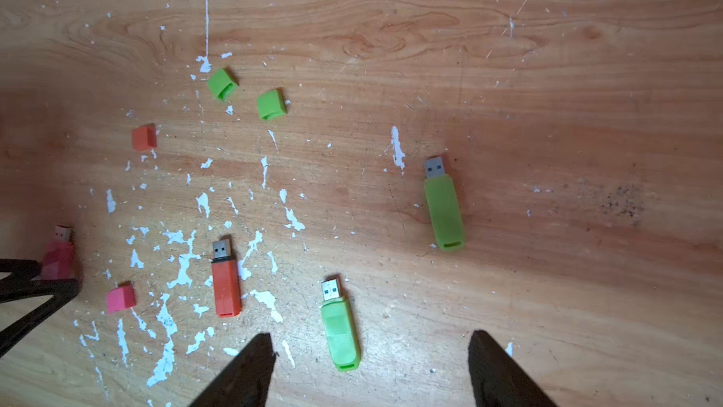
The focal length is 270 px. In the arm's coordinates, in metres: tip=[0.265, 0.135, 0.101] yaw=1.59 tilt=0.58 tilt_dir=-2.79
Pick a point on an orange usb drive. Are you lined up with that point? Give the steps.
Orange usb drive: at (225, 265)
Going straight down, the gripper lands at: (401, 285)
Gap right in the picture ≈ -0.132 m
Gap up in the picture ≈ 0.009 m
Picture right, in the arm's axes = (cos(yaw), sin(yaw)) = (cos(1.59), sin(1.59)) = (-0.019, 1.000)
Picture up, in the arm's axes = (-sin(yaw), cos(yaw)) = (-1.000, -0.019)
Move = gap right × picture right + gap up × picture up = -0.132 × (-0.019, 1.000) + 0.009 × (-1.000, -0.019) = (-0.006, -0.132) m
Target = tip + move = (0.265, 0.135) + (-0.006, -0.132) = (0.259, 0.003) m
Distance to move = √((-0.006)² + (-0.132)²) = 0.132 m
Lined up (within 0.02 m)? 0.132 ≥ 0.02, so no
